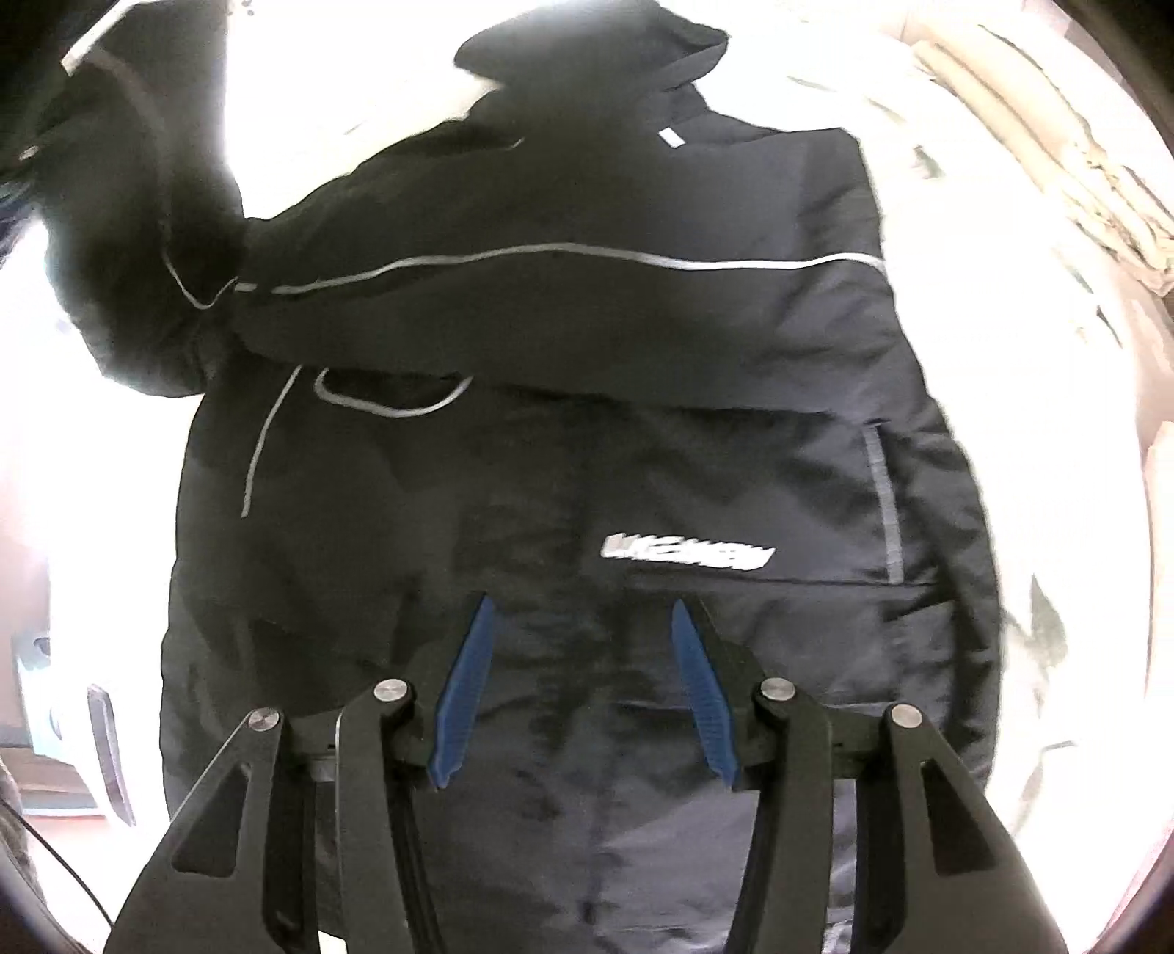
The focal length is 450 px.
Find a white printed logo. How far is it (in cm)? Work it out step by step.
Pixel: (621, 544)
Edges: (603, 543), (770, 559)
Size in the image = √((770 − 603)² + (559 − 543)²) = 168 px
True size ≈ 7.8 cm
Depth = focal length × true size / size in the image = 450 × 7.8 / 168 = 20.9 cm
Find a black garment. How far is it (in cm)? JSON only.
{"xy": [674, 332], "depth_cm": 23.1}
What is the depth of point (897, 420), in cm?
20.2
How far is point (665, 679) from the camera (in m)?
0.183
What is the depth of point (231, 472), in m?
0.247
